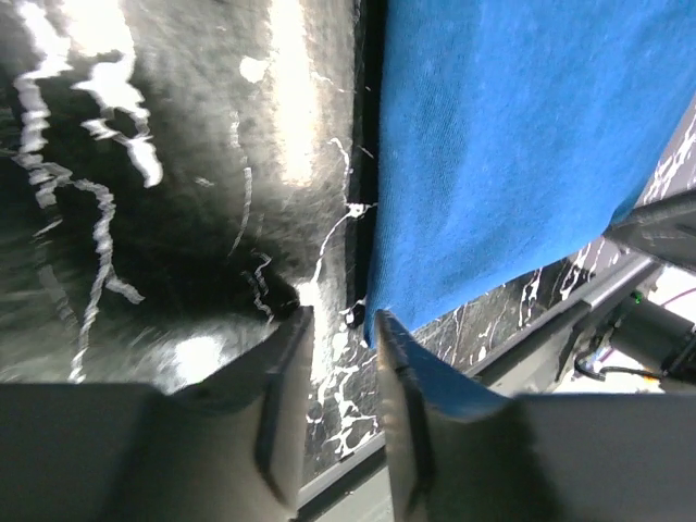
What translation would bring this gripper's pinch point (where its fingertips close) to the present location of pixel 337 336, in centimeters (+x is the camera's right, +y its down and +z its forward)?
(-0.3, 1.0, 2.2)

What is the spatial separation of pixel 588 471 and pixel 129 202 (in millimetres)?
99

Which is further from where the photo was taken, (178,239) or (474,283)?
(474,283)

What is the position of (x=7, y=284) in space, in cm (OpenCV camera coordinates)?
(-7.3, 0.4, 8.9)

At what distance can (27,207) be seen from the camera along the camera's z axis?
0.278 ft

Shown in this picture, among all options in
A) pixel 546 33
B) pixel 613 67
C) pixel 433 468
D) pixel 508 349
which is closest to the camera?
pixel 433 468

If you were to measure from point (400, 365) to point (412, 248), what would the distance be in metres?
0.070

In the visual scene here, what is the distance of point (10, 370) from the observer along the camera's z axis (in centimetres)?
9.8

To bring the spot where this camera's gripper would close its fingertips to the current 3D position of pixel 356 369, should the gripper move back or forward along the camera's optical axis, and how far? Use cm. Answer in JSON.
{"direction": "forward", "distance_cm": 4.3}

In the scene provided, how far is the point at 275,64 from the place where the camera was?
0.337 ft

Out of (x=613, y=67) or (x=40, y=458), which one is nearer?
(x=40, y=458)

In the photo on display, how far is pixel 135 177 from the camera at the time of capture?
95 millimetres

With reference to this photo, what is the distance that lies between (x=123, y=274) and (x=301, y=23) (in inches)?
2.96

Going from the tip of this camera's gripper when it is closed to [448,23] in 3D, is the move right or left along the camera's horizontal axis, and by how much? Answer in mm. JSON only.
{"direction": "right", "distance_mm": 30}

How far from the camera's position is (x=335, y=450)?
217mm

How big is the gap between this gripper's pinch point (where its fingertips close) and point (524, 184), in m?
0.102

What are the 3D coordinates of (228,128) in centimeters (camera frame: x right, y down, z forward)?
(-2.9, -3.3, 10.3)

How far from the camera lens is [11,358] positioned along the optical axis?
9.6 cm

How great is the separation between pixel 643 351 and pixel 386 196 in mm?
408

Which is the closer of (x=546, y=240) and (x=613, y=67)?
(x=613, y=67)

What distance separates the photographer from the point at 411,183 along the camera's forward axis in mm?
140

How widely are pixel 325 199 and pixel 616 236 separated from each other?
0.221 m

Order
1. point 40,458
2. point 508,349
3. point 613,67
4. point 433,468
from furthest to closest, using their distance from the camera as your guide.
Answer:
1. point 508,349
2. point 613,67
3. point 433,468
4. point 40,458

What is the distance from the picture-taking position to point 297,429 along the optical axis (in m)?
0.100

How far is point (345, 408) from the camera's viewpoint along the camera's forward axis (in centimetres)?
20.2

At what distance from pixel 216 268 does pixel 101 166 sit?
0.040m

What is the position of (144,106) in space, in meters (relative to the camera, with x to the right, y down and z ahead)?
(-0.044, -0.034, 0.089)
